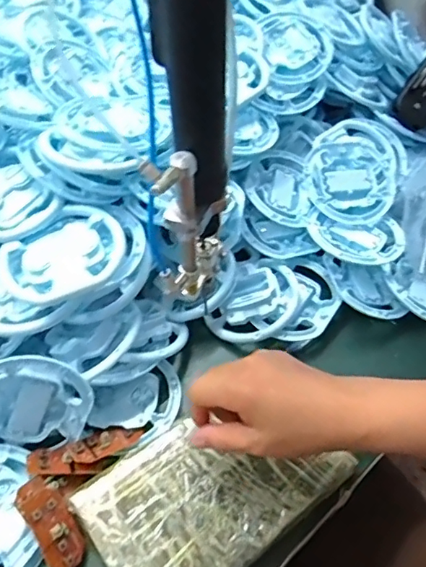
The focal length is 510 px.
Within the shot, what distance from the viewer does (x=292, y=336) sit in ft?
1.697

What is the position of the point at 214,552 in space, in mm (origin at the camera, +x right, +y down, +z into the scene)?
(2, 197, 396)

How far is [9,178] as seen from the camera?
1.581 ft

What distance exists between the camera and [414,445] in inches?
13.58

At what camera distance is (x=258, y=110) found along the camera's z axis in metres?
0.587

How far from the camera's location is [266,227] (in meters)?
0.578

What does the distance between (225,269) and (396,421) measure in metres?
0.240

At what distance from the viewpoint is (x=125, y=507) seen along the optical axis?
16.39 inches

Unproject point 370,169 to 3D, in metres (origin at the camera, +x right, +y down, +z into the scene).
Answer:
(0.185, -0.134, 0.584)

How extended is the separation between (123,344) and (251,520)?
174 mm

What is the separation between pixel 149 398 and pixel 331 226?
263 millimetres

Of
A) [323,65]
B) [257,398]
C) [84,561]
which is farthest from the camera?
[323,65]

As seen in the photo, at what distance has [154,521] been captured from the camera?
41.1 centimetres

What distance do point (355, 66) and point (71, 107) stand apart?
370 millimetres

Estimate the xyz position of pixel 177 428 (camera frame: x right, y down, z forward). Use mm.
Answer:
(-30, 124, 456)

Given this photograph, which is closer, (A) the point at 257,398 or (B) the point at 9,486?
(A) the point at 257,398

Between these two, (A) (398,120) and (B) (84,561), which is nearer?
(B) (84,561)

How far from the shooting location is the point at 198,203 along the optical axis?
1.148 feet

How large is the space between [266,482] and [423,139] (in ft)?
1.509

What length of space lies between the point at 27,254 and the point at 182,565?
27.3 centimetres

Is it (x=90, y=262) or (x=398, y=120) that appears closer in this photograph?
(x=90, y=262)

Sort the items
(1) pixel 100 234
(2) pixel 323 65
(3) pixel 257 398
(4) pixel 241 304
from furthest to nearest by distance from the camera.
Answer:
(2) pixel 323 65 > (4) pixel 241 304 > (1) pixel 100 234 > (3) pixel 257 398

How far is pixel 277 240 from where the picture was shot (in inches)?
22.69
